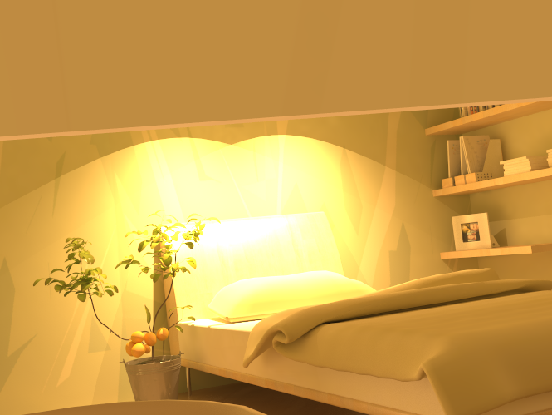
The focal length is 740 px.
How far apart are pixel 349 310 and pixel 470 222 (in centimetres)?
232

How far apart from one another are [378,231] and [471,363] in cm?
279

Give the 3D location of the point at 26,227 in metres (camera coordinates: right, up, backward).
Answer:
(-1.24, -0.10, -3.60)

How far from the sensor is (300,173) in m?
4.36

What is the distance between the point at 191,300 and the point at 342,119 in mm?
1531

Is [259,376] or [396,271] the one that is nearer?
[259,376]

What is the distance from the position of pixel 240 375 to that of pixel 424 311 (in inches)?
33.8

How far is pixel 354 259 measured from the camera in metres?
4.46

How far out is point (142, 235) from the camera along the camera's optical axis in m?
3.87

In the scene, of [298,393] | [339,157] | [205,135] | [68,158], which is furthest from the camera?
[339,157]

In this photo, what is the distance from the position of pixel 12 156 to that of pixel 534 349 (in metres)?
2.68

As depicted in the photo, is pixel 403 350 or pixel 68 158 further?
pixel 68 158

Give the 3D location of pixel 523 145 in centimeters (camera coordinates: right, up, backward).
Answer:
(148, 37, -450)

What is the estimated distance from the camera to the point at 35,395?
11.6ft

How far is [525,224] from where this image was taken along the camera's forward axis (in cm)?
453

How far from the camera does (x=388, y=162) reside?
183 inches

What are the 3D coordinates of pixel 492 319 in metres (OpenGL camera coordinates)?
(0.62, -0.32, -2.16)

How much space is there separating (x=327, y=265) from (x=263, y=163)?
27.1 inches

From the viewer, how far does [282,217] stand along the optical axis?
4.20 metres

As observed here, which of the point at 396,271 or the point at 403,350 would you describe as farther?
the point at 396,271

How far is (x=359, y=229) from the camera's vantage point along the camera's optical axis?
450 cm

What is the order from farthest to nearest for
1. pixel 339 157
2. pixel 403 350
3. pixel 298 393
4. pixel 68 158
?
pixel 339 157
pixel 68 158
pixel 298 393
pixel 403 350

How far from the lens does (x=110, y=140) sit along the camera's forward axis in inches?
151
